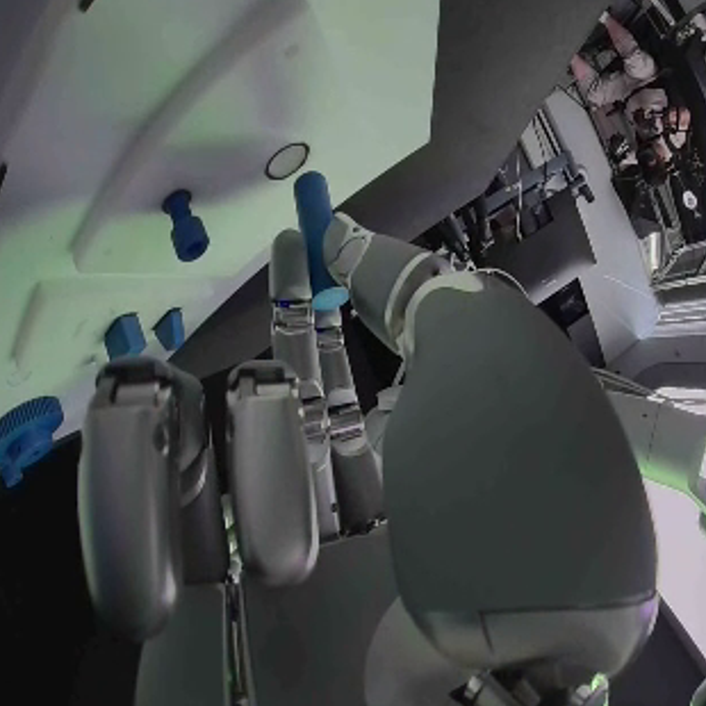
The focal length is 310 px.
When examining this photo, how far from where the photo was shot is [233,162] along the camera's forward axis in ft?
0.357

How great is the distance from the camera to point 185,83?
2.71 inches

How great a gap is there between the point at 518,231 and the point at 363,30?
1479mm

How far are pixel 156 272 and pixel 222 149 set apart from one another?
0.069 metres

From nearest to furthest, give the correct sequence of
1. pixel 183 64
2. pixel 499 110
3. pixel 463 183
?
pixel 183 64
pixel 499 110
pixel 463 183

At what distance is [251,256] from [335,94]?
0.375 feet

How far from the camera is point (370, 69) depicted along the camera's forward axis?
0.109m

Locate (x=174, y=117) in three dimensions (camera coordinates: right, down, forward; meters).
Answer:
(-0.055, -0.055, 0.074)

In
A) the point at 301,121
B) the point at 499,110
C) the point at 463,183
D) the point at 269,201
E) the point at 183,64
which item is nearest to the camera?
the point at 183,64

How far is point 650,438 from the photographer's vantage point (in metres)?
0.271

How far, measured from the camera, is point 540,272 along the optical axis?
1265 millimetres

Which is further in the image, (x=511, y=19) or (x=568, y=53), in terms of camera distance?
(x=568, y=53)

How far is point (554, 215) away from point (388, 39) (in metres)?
1.533

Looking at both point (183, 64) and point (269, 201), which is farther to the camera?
point (269, 201)

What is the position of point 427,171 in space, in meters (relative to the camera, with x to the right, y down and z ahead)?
(0.074, -0.152, 0.291)

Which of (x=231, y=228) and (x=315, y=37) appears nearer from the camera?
(x=315, y=37)

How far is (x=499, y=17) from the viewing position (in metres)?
0.112

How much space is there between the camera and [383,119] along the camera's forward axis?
0.151m

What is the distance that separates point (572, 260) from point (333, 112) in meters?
1.550

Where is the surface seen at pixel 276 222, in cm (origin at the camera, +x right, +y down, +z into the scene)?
(-4.8, -6.4, 18.1)

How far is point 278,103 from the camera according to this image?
9.5 centimetres

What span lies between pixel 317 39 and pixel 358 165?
10.6cm

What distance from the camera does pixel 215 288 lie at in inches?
8.21
